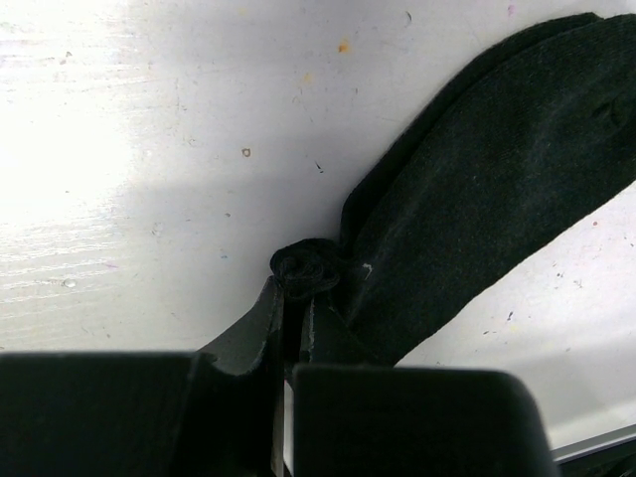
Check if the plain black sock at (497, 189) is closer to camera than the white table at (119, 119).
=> no
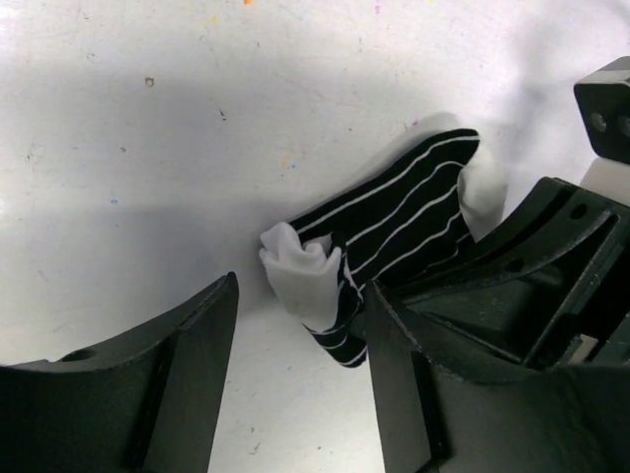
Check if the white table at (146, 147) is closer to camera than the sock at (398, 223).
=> yes
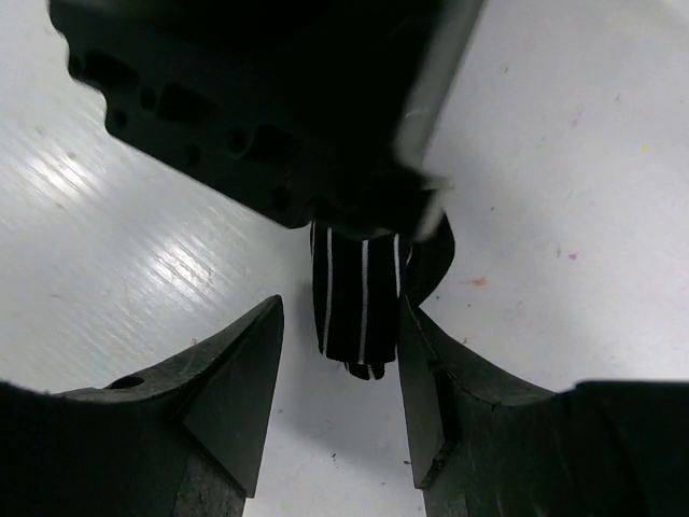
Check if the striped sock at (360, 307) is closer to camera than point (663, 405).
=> no
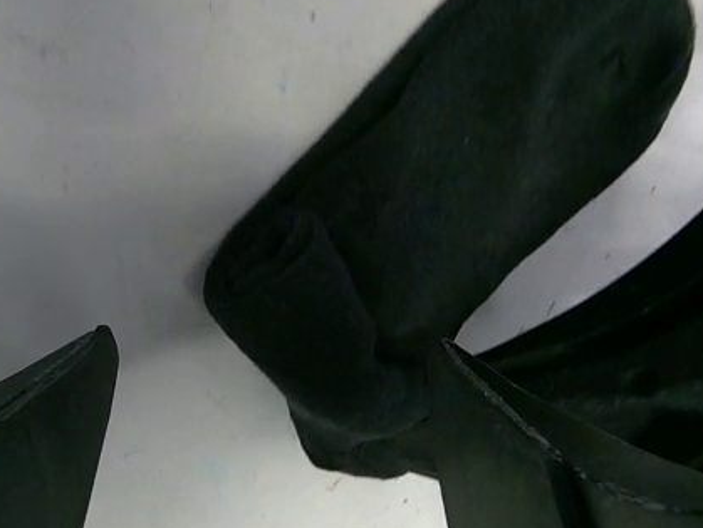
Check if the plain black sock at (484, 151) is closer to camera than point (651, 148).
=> yes
